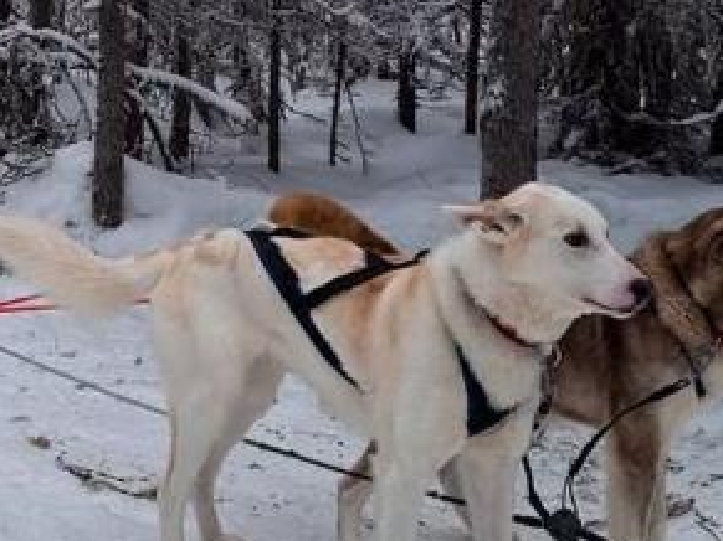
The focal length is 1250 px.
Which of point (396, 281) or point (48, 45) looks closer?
point (396, 281)

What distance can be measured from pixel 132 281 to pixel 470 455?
1.34 meters

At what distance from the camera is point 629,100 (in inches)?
568

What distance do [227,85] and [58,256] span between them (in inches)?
557

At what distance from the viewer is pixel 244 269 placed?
14.5 ft

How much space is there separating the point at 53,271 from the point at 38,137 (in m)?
7.76

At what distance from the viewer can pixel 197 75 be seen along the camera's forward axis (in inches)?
623

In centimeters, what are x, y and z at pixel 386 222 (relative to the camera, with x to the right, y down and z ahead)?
(21, -46, 1192)

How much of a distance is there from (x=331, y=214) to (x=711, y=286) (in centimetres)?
159

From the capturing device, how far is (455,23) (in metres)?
18.2

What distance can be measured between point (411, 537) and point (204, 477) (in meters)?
1.15

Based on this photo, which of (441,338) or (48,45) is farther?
(48,45)

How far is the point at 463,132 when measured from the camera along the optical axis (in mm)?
19650

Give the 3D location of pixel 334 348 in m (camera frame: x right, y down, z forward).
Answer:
(-0.10, 0.26, 4.28)

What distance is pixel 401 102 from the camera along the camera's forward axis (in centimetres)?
2098

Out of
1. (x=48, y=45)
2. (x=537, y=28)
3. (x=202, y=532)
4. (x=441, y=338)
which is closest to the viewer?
(x=441, y=338)

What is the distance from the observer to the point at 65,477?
554 centimetres

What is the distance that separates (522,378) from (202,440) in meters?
1.11

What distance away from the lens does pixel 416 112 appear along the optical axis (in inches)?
863

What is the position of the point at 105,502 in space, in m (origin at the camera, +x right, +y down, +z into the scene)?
(-1.08, 0.98, 5.29)

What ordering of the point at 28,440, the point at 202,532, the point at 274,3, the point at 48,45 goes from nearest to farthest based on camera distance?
the point at 202,532, the point at 28,440, the point at 48,45, the point at 274,3

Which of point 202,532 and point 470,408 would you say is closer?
point 470,408

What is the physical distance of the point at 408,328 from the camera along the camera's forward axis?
13.3 ft
